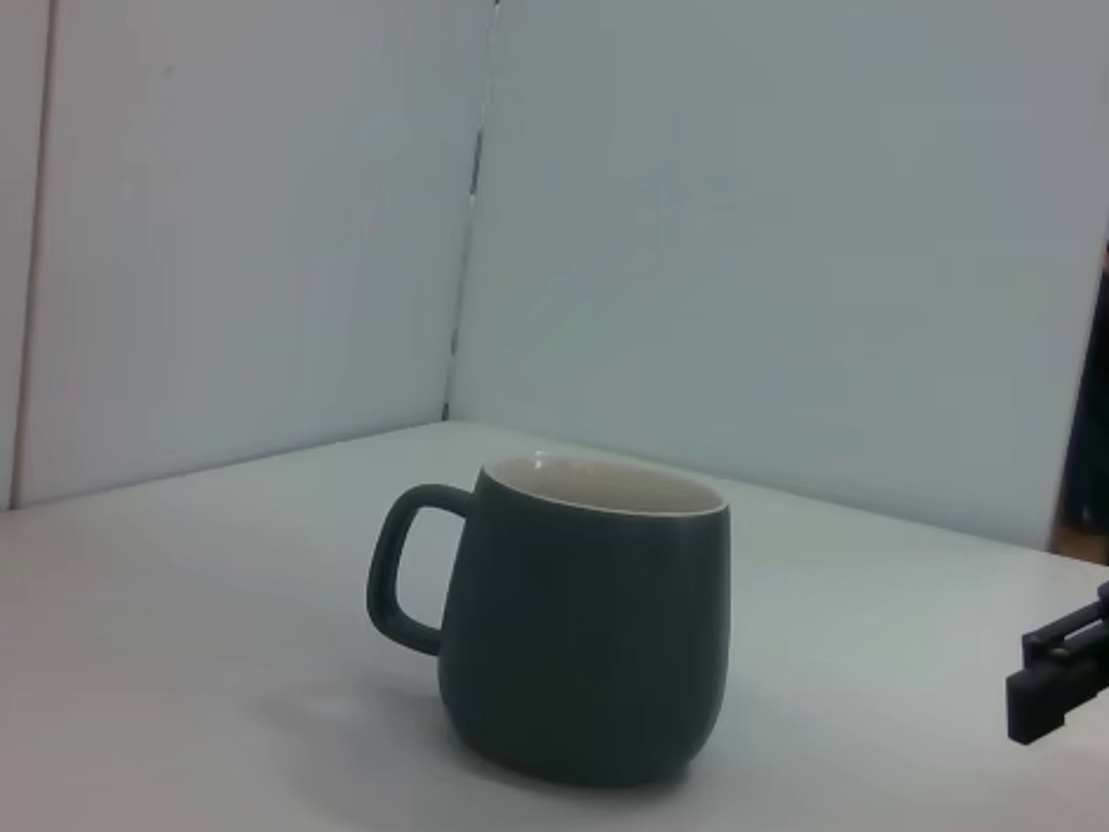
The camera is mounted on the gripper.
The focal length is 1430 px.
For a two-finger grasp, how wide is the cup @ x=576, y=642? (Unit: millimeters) 128
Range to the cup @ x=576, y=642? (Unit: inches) 17.0
